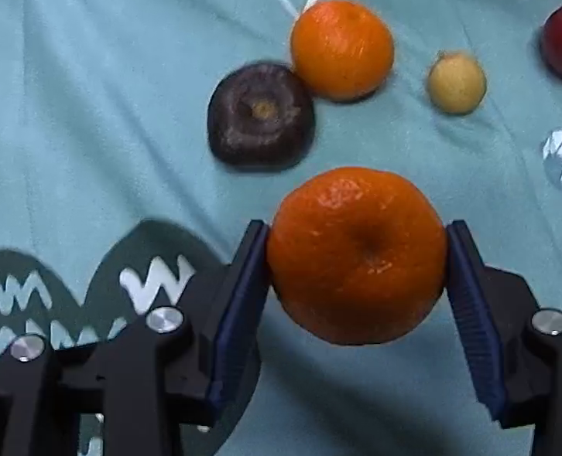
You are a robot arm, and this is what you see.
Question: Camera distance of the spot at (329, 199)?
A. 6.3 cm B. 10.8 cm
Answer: B.

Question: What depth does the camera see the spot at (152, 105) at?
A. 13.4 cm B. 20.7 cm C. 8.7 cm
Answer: B.

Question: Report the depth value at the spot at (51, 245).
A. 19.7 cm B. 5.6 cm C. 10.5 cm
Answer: A.

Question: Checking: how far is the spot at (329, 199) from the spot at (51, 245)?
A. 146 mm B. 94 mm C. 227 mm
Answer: A.

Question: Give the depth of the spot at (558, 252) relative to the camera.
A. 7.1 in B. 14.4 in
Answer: A.

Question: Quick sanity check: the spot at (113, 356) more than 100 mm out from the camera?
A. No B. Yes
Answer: A.

